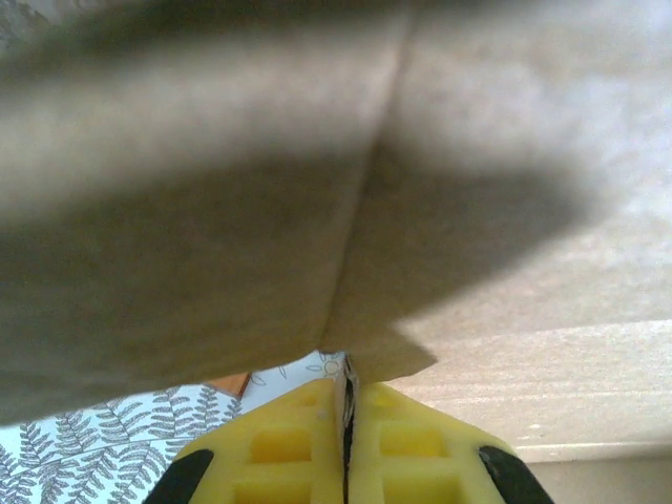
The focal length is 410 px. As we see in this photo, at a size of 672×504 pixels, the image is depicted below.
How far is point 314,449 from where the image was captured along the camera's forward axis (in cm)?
6.7

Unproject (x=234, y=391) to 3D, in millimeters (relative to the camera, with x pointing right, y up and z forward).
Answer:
(-62, -82, 242)

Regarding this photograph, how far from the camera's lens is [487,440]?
65mm

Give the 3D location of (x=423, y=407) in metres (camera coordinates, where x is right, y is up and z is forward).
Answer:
(0.016, -0.029, 0.076)

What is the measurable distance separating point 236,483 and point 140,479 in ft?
0.718

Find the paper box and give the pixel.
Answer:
(315,158)

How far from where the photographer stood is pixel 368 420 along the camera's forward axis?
2.84 inches

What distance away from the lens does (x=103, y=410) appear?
24.4cm

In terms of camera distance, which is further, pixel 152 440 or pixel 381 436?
pixel 152 440

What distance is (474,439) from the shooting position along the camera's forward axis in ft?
0.214

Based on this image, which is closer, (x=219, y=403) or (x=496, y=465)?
(x=496, y=465)

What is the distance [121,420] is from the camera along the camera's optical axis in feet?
0.795

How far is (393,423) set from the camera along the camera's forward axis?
0.072 m

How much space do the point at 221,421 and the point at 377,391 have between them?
19.8cm

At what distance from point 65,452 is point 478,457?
0.852 feet

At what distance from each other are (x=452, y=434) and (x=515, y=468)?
0.44 inches

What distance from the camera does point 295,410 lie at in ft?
0.252
